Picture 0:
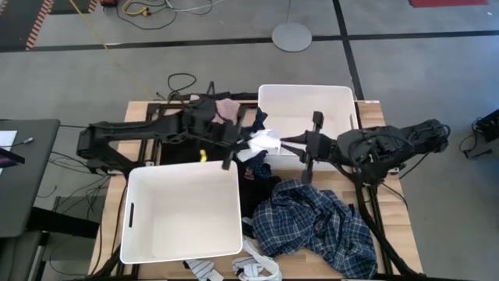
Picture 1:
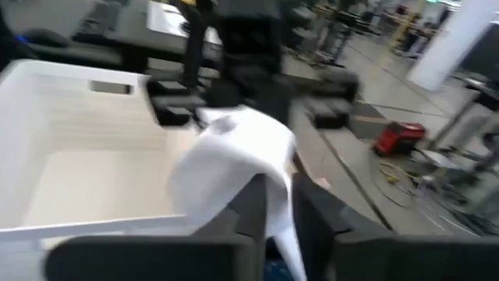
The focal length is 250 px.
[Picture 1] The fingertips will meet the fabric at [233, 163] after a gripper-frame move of 1.9 cm to the left, 0.6 cm up and 0.9 cm forward.
